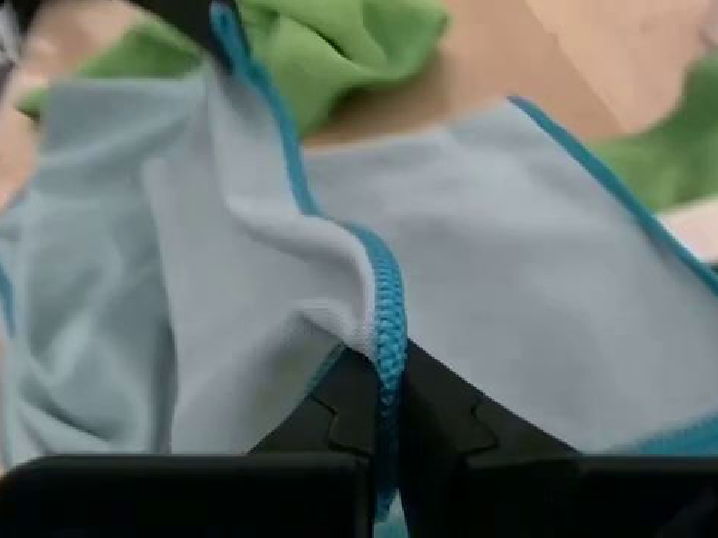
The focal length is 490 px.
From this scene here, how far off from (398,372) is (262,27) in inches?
12.46

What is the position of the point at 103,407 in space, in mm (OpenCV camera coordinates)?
(-106, 57, 193)

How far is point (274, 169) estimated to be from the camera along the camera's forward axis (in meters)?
0.18

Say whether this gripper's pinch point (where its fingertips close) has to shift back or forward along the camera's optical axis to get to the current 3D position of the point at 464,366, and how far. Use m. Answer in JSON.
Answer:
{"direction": "forward", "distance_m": 0.070}

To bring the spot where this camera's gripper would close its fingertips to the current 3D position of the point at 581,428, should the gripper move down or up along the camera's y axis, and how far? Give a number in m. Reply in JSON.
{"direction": "down", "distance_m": 0.031}

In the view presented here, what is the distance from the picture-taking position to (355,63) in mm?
276

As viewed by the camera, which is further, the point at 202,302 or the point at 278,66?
the point at 278,66

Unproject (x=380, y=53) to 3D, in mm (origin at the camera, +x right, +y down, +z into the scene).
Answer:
(13, -130, 292)

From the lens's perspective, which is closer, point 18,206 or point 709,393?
point 709,393

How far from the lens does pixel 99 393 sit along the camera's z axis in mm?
194

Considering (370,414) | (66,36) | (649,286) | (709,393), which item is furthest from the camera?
(66,36)

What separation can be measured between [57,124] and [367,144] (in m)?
0.18

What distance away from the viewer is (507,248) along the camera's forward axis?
19.8cm

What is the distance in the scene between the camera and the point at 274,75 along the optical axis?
294 millimetres

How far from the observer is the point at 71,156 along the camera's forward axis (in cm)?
25.8

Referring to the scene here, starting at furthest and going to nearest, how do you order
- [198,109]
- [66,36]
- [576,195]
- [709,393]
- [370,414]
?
[66,36] > [198,109] > [576,195] > [709,393] > [370,414]

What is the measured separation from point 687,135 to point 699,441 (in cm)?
13.5

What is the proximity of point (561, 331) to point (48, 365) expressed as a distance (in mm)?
208

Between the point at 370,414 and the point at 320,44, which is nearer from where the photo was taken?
the point at 370,414

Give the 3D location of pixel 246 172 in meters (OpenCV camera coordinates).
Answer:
(-0.041, -0.035, 0.174)

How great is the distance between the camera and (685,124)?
0.21 meters

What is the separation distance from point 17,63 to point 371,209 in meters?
0.41

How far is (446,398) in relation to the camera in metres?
0.07

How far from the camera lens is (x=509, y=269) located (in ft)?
0.63

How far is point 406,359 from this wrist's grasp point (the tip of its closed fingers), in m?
0.02

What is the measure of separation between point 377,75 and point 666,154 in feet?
0.49

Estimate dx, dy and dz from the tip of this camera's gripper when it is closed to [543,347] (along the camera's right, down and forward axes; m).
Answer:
(0.061, 0.008, 0.064)
